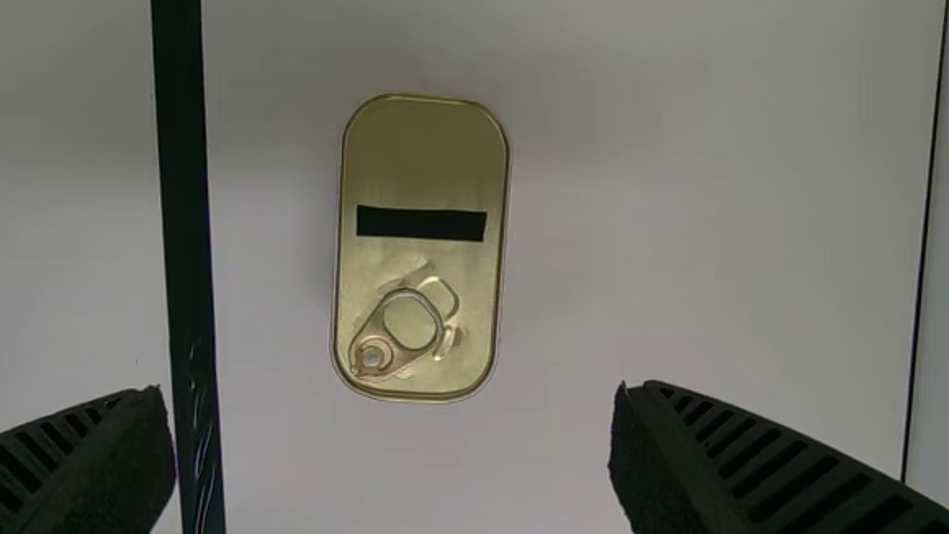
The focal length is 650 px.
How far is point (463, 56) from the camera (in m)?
0.253
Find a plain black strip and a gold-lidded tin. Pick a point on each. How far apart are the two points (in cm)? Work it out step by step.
Plain black strip: pixel (377, 221), depth ≈ 21.4 cm
Gold-lidded tin: pixel (424, 182), depth ≈ 21.4 cm
Difference in the image plane ≈ 2.0 cm
Depth difference = 21.4 − 21.4 = 0.0 cm
Total distance = √(difference in the image plane² + depth difference²) = √(2.0² + 0.0²) = 2.0 cm
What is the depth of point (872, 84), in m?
0.267
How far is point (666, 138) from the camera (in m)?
0.263
